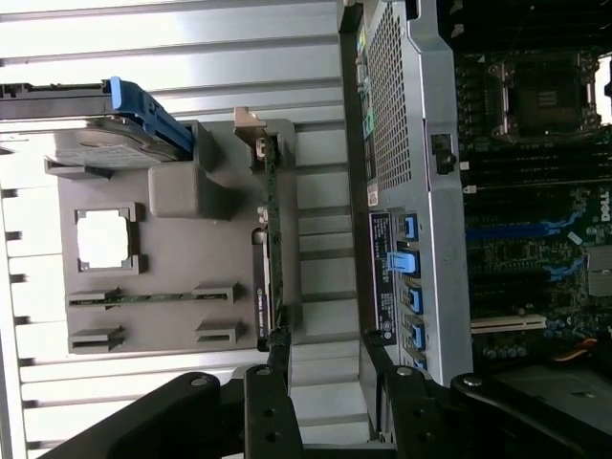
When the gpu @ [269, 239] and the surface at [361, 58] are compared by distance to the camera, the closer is the gpu @ [269, 239].
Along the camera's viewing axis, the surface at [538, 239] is 33.6 cm out.
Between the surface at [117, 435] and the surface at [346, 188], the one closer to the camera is the surface at [117, 435].
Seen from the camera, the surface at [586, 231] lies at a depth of 33.7 cm.
